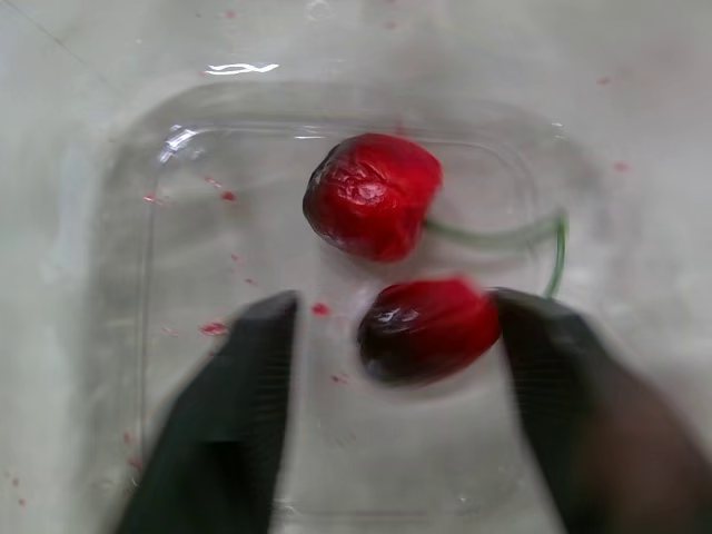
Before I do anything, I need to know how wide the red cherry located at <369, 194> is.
2.8 centimetres
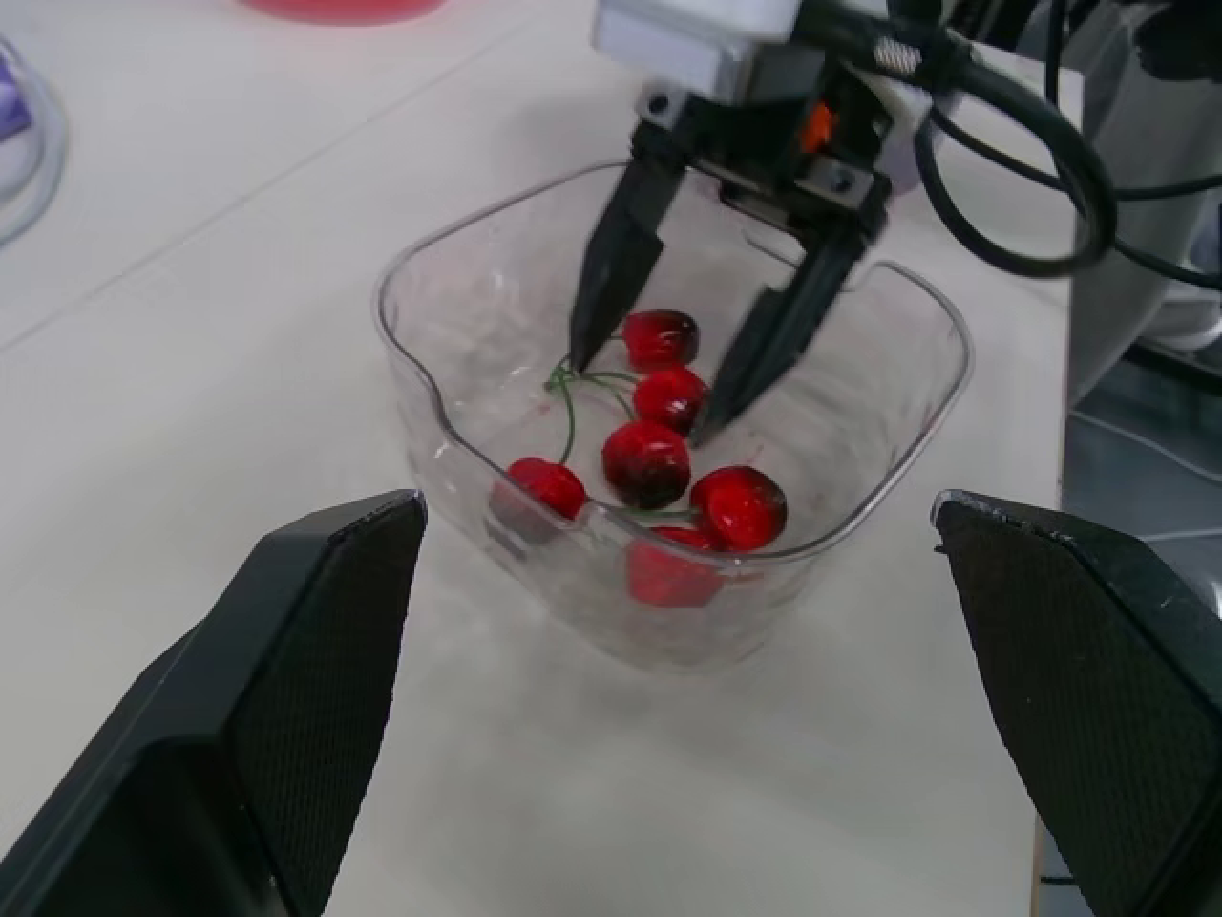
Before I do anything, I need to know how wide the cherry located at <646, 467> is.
2.9 centimetres
